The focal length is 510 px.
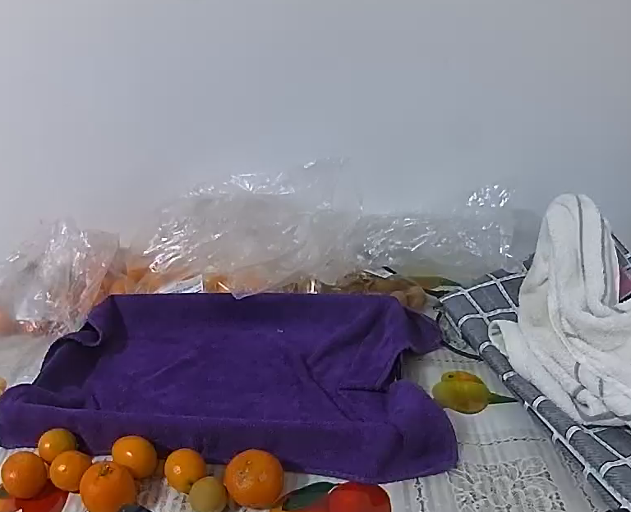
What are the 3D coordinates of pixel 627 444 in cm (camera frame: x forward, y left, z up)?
(30.7, -23.3, -13.3)

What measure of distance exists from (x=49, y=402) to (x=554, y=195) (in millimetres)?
613

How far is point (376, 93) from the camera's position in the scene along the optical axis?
570mm

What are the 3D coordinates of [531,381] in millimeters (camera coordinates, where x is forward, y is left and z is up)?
(381, -178, -100)

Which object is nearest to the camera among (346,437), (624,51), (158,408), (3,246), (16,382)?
(346,437)

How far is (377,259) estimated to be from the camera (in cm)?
51.3

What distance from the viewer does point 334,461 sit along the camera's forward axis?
0.335m

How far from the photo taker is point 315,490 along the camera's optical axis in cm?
32.4

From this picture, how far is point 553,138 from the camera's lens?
572 mm

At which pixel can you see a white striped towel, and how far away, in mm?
(611, 341), 347 mm

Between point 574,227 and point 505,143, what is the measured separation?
0.619ft

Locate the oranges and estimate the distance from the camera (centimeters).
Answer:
[185,468], 32.0 centimeters

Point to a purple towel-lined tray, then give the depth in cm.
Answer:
[233, 374], 45.4 cm

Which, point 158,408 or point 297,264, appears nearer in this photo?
point 158,408

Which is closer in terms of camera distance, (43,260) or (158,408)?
(158,408)

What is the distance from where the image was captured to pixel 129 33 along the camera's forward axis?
55.3 centimetres

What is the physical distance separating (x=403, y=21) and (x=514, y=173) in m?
0.230

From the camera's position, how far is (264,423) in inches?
13.48

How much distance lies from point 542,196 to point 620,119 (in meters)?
0.153

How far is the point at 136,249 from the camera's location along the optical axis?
616mm
